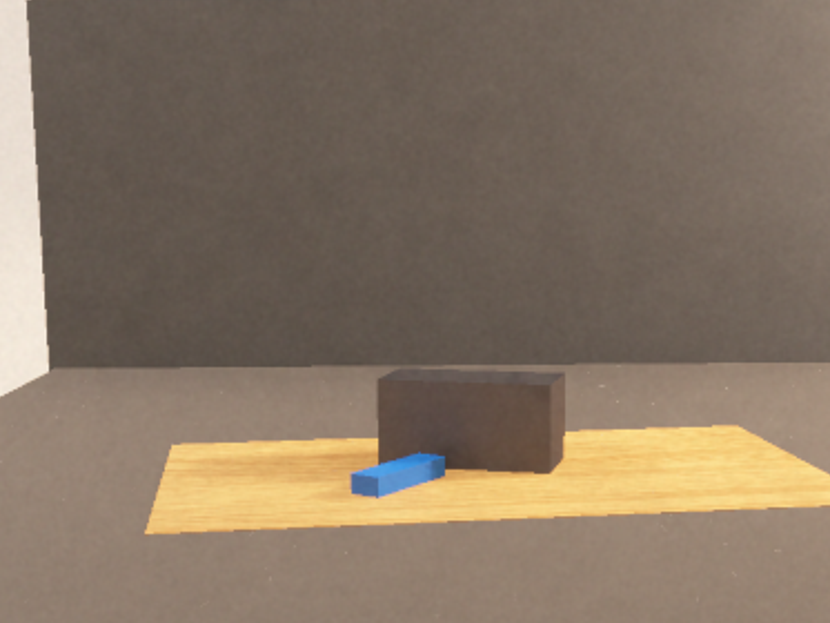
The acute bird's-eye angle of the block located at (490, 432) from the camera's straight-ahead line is 74 deg.
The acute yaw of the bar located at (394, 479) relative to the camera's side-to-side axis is 54 deg.
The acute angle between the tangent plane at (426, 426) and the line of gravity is 0 deg.
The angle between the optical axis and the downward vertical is 84 deg.
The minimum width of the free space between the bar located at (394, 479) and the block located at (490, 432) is 1.4 cm.
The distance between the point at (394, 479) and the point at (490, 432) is 8.9 cm.
